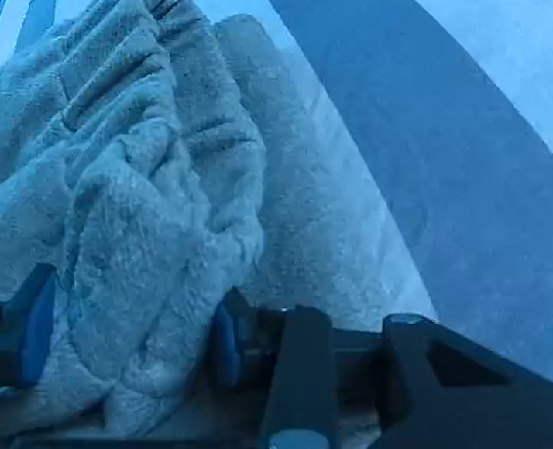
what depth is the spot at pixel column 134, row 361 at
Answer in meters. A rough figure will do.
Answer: 0.12
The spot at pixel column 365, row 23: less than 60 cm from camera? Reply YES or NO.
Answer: YES
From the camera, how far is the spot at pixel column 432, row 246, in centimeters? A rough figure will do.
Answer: 16
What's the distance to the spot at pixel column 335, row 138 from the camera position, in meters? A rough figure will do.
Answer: 0.21
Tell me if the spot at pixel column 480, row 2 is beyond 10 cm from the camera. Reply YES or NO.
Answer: YES
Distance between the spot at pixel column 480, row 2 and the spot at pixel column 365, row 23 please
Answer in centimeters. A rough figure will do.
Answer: 5
